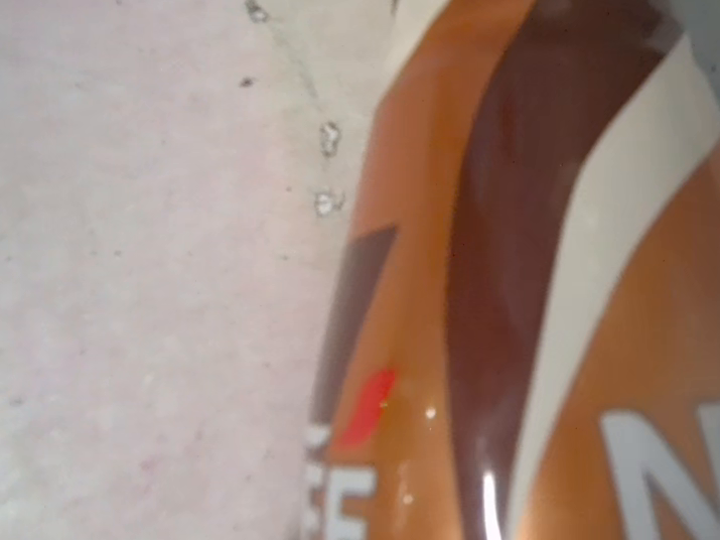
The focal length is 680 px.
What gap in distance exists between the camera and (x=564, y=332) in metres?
0.06

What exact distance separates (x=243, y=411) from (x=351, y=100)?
4.7 centimetres

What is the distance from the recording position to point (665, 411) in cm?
5.7

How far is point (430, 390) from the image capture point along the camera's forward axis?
0.211 feet

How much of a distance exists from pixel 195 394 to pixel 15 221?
0.113ft

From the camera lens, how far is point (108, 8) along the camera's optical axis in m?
0.11

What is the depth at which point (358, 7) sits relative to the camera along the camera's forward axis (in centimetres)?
10.9

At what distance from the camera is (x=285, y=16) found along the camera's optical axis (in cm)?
11.0

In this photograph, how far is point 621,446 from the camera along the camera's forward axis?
0.06m

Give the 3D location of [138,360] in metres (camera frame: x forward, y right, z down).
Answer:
(0.112, -0.030, 0.012)

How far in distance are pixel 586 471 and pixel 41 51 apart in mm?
97

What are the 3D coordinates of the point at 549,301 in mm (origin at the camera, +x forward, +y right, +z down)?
(61, 18, 3)

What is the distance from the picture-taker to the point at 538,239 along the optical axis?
0.06 m

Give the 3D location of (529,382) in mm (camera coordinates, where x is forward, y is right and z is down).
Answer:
(60, 16, 10)

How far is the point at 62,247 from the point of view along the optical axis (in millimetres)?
113
